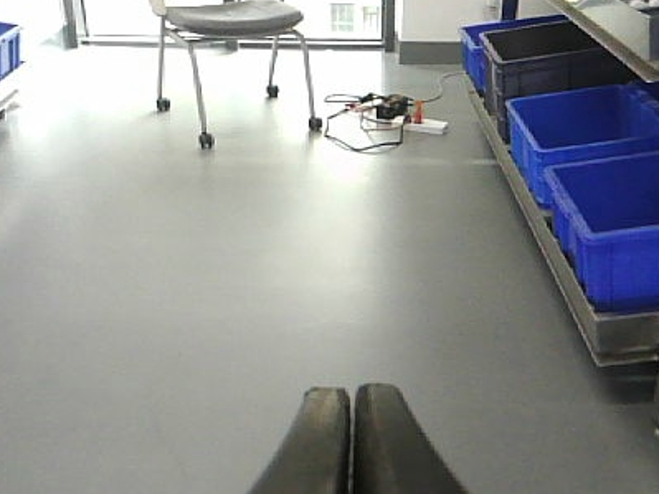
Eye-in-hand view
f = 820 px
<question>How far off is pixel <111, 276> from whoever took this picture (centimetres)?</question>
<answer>213.5 cm</answer>
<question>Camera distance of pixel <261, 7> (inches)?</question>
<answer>124.8 in</answer>
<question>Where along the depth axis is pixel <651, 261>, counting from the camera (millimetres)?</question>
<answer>1503 mm</answer>
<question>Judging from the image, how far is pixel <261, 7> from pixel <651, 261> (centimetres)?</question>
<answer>210.6 cm</answer>
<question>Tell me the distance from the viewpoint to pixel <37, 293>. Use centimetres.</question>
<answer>205.7 cm</answer>
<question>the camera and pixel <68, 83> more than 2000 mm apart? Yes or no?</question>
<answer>yes</answer>
